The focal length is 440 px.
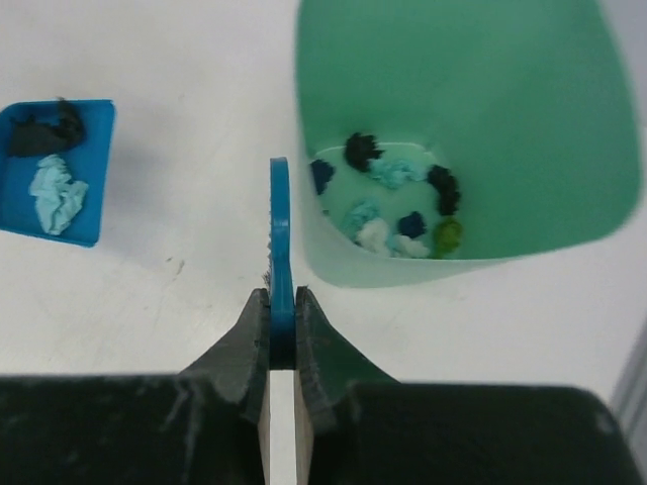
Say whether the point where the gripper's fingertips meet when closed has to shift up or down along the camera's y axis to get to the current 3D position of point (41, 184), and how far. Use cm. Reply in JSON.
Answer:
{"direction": "up", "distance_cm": 6.6}

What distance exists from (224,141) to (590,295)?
47.2 centimetres

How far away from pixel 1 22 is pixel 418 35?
544 millimetres

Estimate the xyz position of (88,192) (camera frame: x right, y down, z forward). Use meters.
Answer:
(-0.195, -0.042, 0.341)

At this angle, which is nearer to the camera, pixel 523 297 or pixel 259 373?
pixel 259 373

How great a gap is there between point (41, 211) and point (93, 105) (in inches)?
3.88

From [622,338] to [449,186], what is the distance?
0.881ft

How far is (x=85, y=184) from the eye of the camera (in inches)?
13.31

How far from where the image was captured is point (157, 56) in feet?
1.77

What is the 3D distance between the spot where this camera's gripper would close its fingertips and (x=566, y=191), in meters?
0.27

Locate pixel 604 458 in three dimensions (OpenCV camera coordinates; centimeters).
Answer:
(1.9, 1.5, 3.1)

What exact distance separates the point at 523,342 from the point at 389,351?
0.15 m

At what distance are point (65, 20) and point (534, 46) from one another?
0.56 metres

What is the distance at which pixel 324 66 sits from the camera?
363 millimetres

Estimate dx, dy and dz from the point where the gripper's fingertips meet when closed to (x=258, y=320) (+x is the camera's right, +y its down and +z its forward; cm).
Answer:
(-0.2, 0.1, -4.3)

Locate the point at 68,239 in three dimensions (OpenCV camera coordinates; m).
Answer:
(-0.210, -0.002, 0.336)

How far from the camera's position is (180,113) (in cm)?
52.6

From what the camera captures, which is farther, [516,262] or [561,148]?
[516,262]

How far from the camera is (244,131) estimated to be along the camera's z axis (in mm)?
529

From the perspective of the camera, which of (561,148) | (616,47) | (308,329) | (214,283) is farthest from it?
(214,283)

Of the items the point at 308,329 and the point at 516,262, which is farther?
the point at 516,262

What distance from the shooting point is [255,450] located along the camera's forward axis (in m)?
0.05

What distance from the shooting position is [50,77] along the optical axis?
1.713 ft

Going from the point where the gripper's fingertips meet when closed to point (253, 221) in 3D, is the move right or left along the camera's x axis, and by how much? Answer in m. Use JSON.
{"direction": "left", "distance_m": 0.070}

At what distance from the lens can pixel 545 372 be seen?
0.50 metres

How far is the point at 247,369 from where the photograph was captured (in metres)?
0.08

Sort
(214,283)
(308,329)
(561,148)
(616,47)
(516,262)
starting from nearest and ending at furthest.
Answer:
(308,329)
(616,47)
(561,148)
(214,283)
(516,262)
